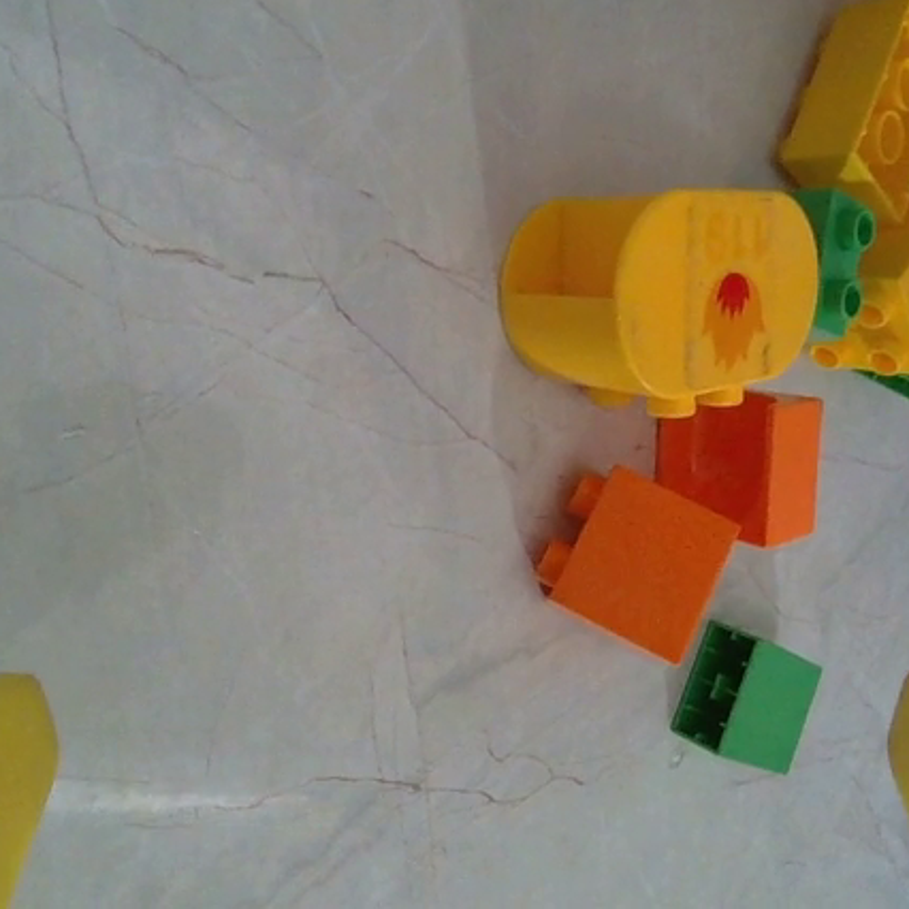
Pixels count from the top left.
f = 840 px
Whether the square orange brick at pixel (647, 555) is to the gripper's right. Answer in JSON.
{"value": true}
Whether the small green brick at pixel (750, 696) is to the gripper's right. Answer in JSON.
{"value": true}
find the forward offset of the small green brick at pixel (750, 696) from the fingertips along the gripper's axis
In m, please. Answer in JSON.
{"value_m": 0.09}
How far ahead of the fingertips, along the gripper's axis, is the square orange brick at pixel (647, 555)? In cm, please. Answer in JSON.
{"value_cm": 7}
